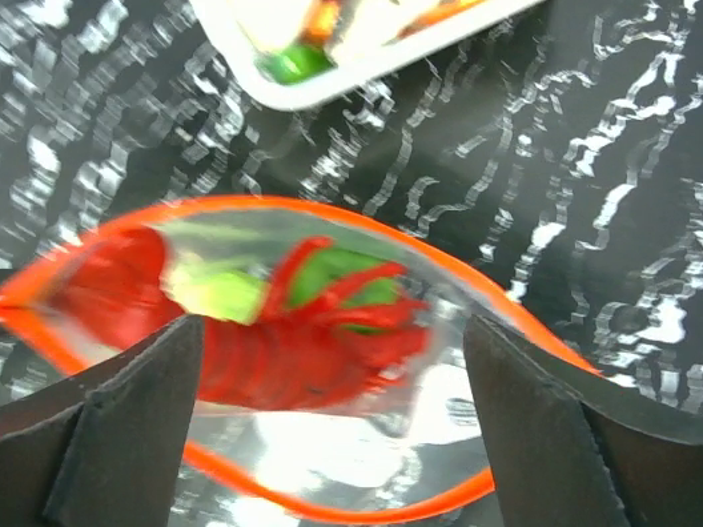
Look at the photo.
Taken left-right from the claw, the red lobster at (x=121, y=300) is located 7.7cm left.
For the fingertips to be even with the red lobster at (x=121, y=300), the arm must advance 3.0cm.
